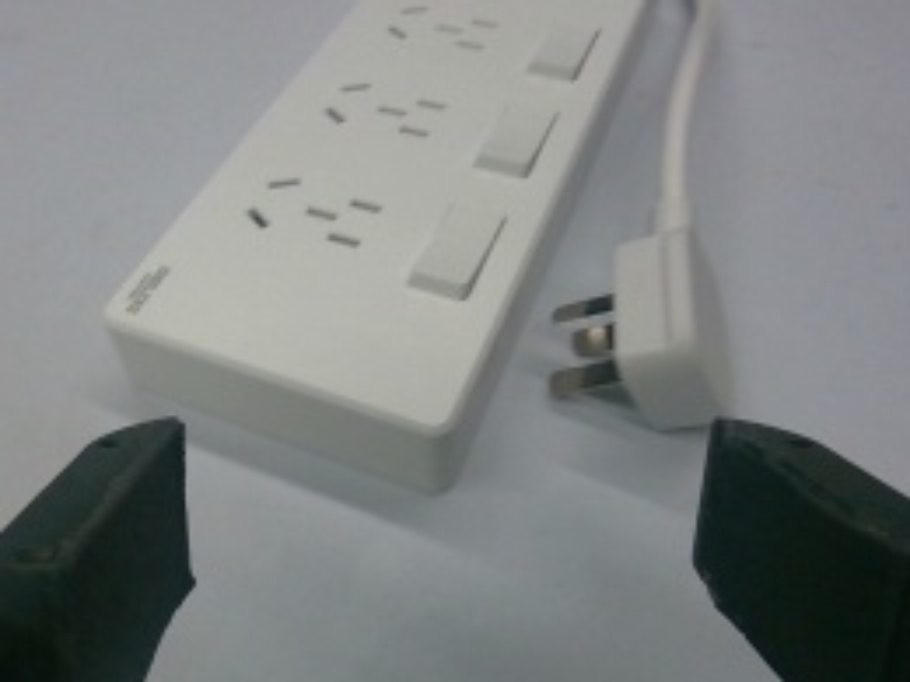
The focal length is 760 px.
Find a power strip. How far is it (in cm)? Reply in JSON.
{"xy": [309, 309], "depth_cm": 17.0}
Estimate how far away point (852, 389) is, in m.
0.178
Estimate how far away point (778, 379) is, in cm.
18.1
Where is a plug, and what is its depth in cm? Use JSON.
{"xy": [659, 351], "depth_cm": 14.8}
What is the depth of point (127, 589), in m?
0.078
